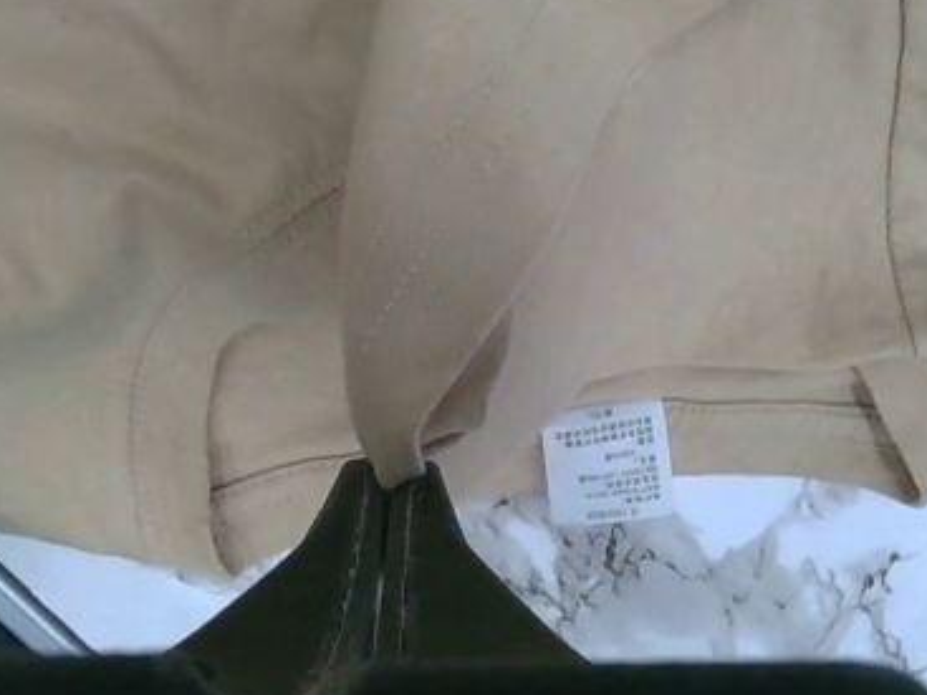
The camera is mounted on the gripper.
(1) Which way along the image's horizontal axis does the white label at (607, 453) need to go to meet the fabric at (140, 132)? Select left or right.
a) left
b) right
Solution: a)
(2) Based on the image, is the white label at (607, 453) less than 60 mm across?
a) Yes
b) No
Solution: a)
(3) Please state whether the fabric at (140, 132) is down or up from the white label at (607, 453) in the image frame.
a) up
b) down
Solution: a)
